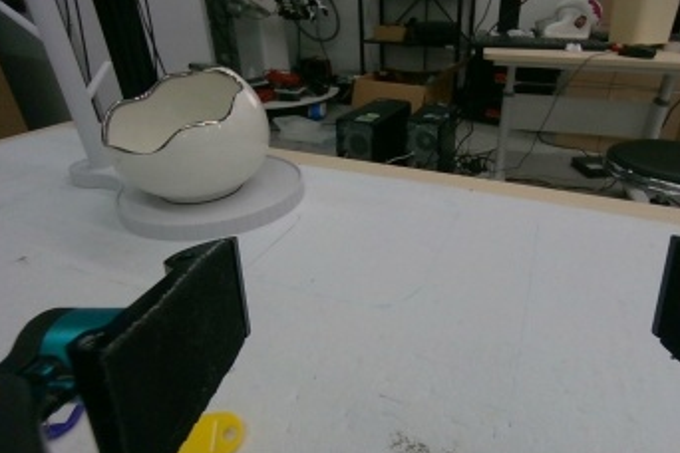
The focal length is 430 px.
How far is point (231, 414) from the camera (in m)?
0.21
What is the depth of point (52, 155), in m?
0.52
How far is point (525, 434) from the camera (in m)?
0.20
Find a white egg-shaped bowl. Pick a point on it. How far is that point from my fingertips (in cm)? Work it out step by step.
Where the fingertips would meet: at (438, 260), depth ≈ 11.2 cm
White egg-shaped bowl: at (185, 134), depth ≈ 32.4 cm
Ahead = object depth − fingertip depth = 32.4 − 11.2 = 21.2 cm
Right of the fingertips ≈ -17.3 cm
Down from the fingertips ≈ -8.3 cm
Distance = √(ahead² + right² + down²) = √(21.2² + (-17.3)² + (-8.3)²) = 28.6 cm
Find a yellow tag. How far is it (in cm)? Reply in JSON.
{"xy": [215, 440], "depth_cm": 19.6}
